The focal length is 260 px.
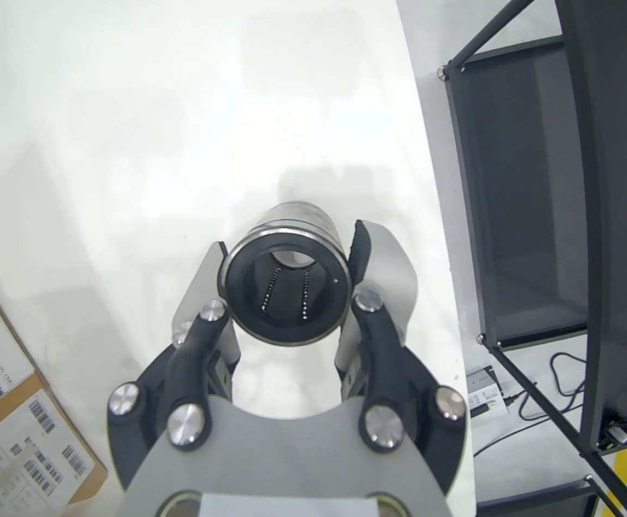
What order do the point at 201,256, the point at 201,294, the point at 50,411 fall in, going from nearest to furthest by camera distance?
1. the point at 201,294
2. the point at 201,256
3. the point at 50,411

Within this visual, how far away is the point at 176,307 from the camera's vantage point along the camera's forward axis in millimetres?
189

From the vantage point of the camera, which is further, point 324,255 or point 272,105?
point 272,105

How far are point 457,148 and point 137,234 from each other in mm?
828

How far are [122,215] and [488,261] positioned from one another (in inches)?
33.98

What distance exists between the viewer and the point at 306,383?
0.21 metres

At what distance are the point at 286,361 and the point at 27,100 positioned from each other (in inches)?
10.35

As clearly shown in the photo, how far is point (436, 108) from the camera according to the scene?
2.355ft

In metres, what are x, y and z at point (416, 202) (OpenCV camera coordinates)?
(0.062, -0.034, 0.162)

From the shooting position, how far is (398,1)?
0.65m

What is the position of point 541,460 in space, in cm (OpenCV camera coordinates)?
(90.3, 80.1, 100.2)

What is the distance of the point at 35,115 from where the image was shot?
0.15m

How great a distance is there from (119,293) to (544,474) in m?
1.61

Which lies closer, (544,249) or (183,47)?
(183,47)

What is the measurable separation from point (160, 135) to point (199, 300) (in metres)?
0.13

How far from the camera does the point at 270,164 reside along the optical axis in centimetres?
15.8

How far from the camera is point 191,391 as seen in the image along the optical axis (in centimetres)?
6.5

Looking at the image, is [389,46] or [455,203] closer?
[389,46]

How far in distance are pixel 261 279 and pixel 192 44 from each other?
145mm

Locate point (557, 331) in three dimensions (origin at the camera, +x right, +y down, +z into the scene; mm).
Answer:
(706, 213, 754)

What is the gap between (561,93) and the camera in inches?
25.00

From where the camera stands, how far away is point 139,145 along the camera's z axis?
155mm

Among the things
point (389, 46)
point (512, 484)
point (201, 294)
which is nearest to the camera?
point (201, 294)
